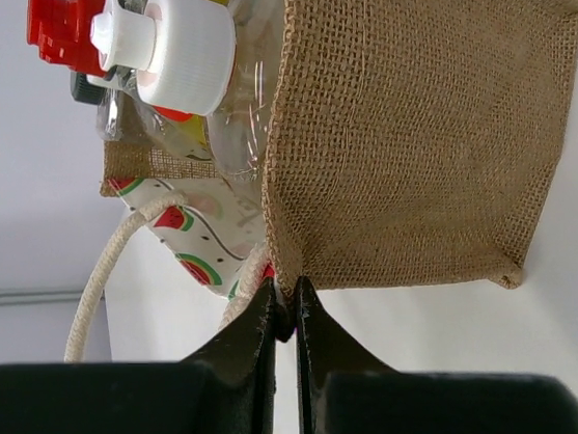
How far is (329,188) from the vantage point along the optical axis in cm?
12.9

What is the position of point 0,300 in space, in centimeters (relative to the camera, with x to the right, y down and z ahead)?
(-66.0, 19.1, 92.9)

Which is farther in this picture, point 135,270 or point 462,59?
point 135,270

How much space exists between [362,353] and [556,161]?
156 millimetres

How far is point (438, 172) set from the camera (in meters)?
0.15

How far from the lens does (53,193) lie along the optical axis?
766 millimetres

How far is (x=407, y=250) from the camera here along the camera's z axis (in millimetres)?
164

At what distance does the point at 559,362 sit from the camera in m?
0.18

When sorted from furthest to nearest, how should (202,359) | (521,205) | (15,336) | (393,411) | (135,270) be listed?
(15,336)
(135,270)
(521,205)
(202,359)
(393,411)

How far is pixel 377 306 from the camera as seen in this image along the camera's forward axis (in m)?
0.27

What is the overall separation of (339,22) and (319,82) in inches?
0.67

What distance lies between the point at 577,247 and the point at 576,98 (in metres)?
0.07

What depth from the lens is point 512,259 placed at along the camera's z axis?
0.20 meters

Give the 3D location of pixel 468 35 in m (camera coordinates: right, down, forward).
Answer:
(0.061, -0.062, 0.138)

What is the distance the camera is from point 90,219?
2.814 ft

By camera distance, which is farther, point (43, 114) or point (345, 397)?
point (43, 114)

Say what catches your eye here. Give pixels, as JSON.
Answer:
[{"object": "bottles", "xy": [244, 88]}]
